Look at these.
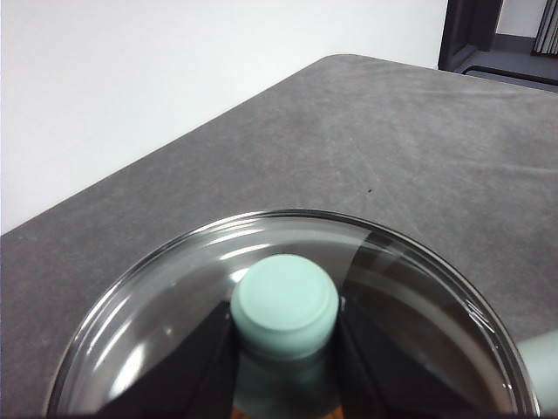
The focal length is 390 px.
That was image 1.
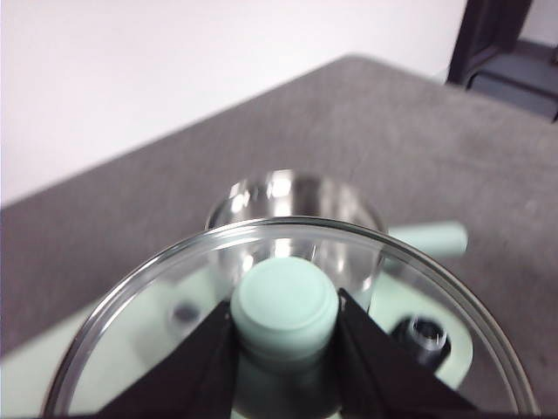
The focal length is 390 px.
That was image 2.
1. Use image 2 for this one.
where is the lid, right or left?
Left.
